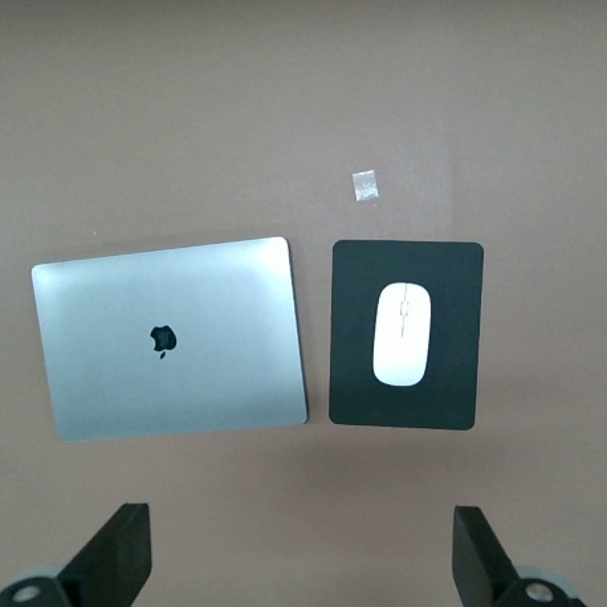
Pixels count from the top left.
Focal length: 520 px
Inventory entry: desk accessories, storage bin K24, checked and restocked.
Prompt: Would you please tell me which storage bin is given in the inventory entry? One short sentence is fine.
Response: The storage bin given is K24.

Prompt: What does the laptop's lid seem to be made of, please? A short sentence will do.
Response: The lid seems to be made of metal.

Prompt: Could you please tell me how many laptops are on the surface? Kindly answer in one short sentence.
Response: There is one laptop on the surface.

Prompt: Along the line the hand is pointing, how far ahead of the fingertips does the mouse at (403, 334) lie? Measure in centimetres. Roughly is fine. Reply in plain English.
Response: I'd say 40 centimetres.

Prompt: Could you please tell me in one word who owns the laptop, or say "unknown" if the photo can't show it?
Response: Unknown

Prompt: does the gripper need to shift right to line up with the mouse at (403, 334)
Answer yes or no.
Response: Yes

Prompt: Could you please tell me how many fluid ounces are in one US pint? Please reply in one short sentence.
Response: There are 16 US fluid ounces in one US pint.

